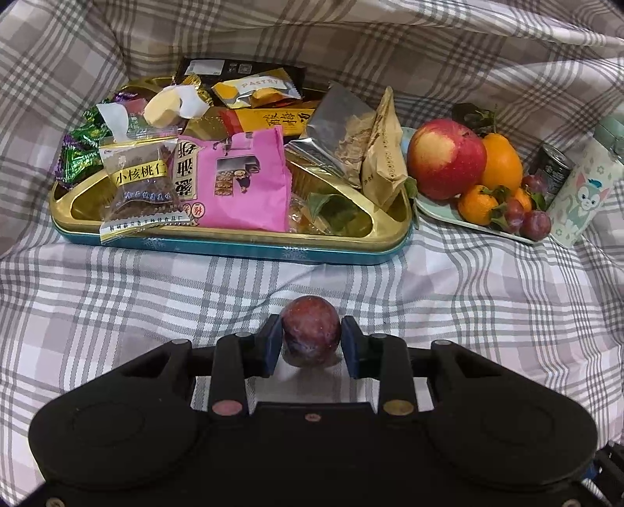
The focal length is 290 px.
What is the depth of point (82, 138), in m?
0.180
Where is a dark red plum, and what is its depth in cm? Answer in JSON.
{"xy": [311, 335], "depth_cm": 13.1}
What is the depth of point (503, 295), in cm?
22.7
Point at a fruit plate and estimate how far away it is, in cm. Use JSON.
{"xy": [440, 212], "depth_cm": 25.9}
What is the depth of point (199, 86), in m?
0.225
